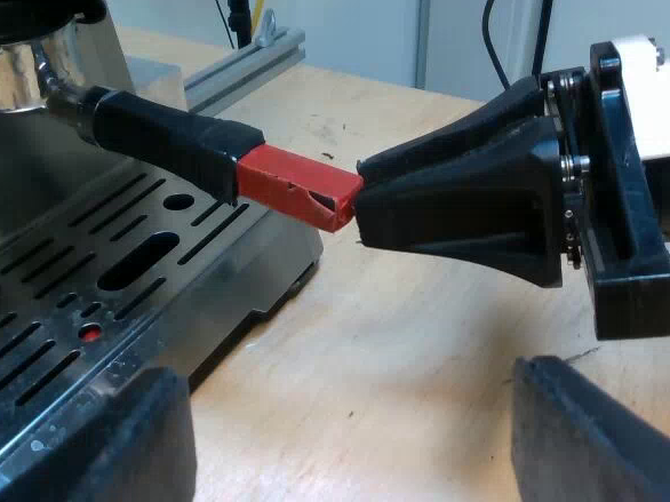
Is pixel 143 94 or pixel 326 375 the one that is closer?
pixel 326 375

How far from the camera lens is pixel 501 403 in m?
0.365

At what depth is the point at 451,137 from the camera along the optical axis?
0.268m

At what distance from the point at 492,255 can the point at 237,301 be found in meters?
0.173

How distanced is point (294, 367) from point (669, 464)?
0.314 meters

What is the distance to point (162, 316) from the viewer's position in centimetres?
34.1

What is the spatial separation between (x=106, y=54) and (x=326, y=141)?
22.5 centimetres

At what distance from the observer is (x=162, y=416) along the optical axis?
0.102 m

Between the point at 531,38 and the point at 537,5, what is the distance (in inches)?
2.55

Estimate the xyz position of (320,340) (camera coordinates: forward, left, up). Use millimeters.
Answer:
(404, 8, -52)

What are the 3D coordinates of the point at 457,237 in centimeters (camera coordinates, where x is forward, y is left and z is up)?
(24.5, -4.3, 0.5)

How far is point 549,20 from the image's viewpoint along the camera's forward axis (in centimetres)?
138.4

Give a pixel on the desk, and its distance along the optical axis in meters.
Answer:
(392, 349), 0.397 meters

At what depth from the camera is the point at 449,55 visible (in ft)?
4.730

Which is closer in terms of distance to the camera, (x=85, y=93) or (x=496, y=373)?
(x=85, y=93)

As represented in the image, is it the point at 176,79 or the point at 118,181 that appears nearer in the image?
the point at 118,181

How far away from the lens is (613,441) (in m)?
0.086

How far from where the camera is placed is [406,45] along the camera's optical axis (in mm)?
1455
